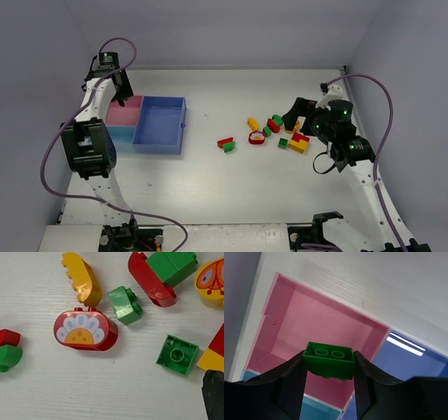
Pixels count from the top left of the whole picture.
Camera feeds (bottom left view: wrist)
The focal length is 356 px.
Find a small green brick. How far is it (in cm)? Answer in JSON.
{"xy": [179, 354], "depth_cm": 34.9}
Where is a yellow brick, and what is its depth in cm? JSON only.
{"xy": [81, 278], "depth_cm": 38.0}
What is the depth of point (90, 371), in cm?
38.8
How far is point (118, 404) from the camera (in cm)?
37.0
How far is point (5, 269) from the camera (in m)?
0.46
